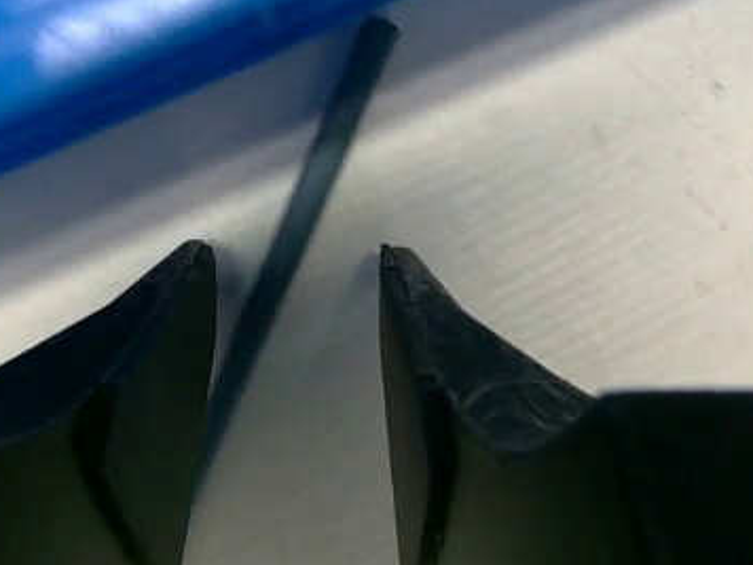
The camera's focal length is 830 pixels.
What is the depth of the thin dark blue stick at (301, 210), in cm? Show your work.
Real size: about 8.2 cm
Endpoints: (207, 430), (384, 20)
Size in the image = sqrt((384 - 207)^2 + (430 - 20)^2) = 447 px
Depth = focal length * real size / size in the image = 830 * 8.2 / 447 = 15.2 cm
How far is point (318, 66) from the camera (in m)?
0.151
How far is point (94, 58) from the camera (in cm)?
7.3
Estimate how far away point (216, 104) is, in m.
0.150
